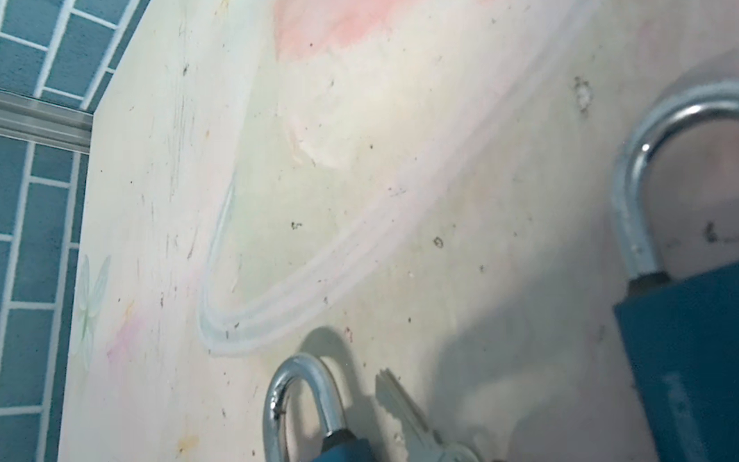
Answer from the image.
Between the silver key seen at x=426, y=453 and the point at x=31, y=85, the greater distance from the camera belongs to the point at x=31, y=85.
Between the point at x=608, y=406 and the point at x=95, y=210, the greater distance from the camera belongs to the point at x=95, y=210.
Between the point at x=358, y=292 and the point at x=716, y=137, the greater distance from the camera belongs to the point at x=358, y=292.
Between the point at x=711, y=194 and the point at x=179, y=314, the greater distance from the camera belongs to the point at x=179, y=314.
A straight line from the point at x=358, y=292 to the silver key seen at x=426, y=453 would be 2 inches long.
